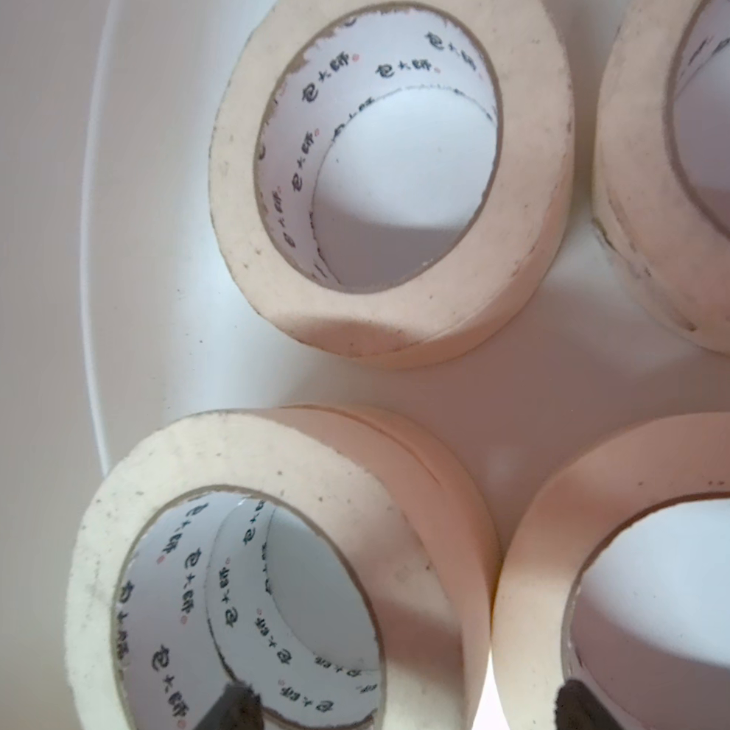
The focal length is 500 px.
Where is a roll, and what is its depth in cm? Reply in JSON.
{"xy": [485, 50], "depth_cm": 12.0}
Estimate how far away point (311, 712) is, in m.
0.140
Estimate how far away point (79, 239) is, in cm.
16.5
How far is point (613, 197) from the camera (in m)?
0.109
